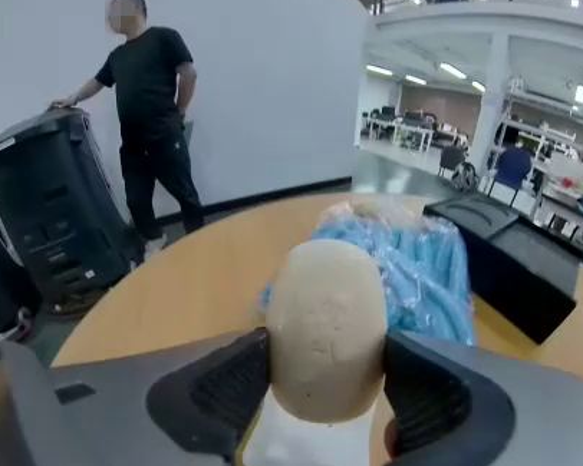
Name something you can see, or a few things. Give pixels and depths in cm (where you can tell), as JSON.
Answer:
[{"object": "person", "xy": [150, 101], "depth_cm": 83.5}, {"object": "soap", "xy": [323, 321]}, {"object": "black case", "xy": [49, 215]}]

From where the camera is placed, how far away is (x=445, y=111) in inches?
187.21

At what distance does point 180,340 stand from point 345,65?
8.227ft

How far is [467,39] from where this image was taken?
2049 mm

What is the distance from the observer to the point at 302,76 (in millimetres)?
1686

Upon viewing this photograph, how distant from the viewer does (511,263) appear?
183 millimetres

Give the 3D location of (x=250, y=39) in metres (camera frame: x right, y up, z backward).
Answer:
(-0.380, 1.473, -1.343)

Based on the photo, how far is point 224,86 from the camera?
1.45 metres

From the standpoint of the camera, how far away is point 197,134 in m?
1.52

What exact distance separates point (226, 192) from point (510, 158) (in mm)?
3099

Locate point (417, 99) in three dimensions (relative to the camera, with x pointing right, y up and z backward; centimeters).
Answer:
(371.8, 415.1, -524.2)

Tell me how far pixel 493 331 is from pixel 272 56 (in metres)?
2.08

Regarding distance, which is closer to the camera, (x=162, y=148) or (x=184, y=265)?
(x=184, y=265)

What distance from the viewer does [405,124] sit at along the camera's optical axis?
533.9 centimetres

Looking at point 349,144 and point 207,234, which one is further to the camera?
point 349,144

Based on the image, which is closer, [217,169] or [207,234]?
[207,234]

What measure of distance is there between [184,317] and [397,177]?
11.273 feet

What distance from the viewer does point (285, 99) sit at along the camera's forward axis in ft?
5.64
